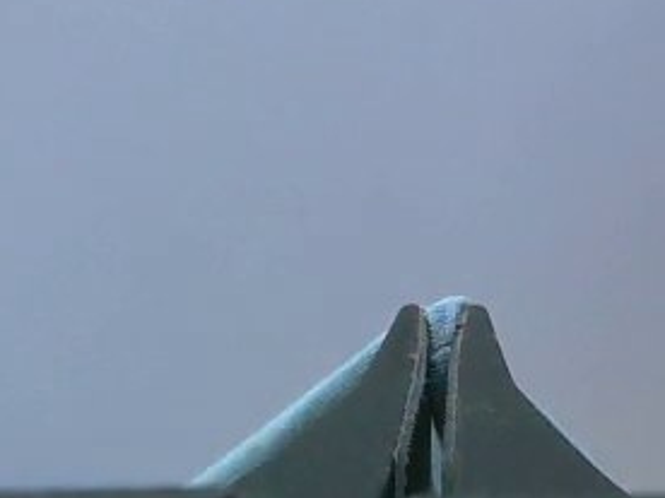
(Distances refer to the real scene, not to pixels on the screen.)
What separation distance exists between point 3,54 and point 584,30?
42.6 centimetres

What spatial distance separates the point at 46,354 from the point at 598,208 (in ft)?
1.578

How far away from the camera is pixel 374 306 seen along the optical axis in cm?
79.0

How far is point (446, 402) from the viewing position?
4.11 inches

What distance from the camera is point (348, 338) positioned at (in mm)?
807

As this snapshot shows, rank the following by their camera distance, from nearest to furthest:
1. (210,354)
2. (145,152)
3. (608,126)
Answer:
(608,126)
(145,152)
(210,354)

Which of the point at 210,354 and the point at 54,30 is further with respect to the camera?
the point at 210,354

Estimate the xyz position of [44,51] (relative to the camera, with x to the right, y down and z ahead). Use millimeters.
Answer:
(-208, -146, 726)

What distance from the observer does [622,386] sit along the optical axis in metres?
0.796

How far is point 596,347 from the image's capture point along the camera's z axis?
30.76 inches

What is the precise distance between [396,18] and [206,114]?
0.535ft

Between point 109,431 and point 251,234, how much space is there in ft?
0.799

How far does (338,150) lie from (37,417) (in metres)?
0.377

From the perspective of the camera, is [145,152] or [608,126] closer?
[608,126]

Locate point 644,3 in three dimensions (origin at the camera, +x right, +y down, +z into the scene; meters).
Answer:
(0.222, -0.175, 0.643)

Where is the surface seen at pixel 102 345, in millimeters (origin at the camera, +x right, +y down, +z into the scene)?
(-190, 80, 843)

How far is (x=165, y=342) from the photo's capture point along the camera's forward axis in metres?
0.833

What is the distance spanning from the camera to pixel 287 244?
773 millimetres

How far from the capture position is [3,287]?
82.7 cm

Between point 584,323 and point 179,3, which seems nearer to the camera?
point 179,3

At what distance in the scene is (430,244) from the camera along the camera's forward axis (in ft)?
2.479

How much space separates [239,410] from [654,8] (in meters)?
0.487

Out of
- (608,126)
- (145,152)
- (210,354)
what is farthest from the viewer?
(210,354)
